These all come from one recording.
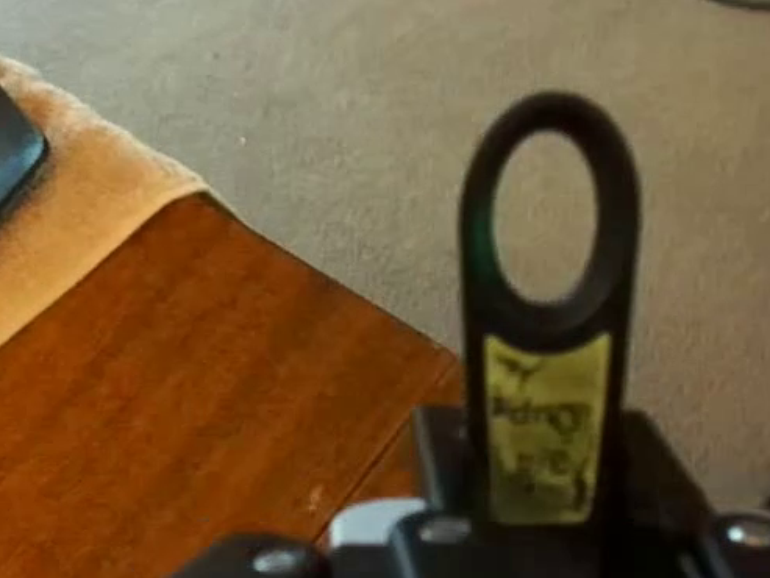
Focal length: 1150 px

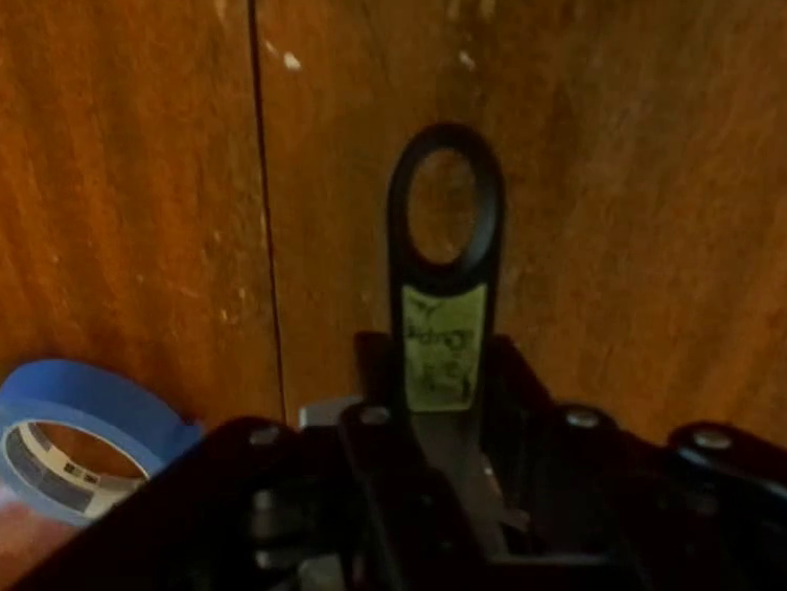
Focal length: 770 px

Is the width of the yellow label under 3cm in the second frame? Yep
